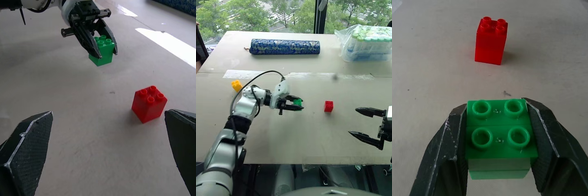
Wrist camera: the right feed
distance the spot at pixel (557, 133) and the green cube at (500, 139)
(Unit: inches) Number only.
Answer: 1
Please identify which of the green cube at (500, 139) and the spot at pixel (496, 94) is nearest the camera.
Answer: green cube at (500, 139)
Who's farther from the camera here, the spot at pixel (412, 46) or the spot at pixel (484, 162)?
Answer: spot at pixel (412, 46)
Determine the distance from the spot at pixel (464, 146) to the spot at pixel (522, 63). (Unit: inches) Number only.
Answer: 5
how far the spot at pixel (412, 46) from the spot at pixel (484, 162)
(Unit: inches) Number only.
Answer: 7
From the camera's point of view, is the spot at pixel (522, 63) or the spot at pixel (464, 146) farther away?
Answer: spot at pixel (522, 63)
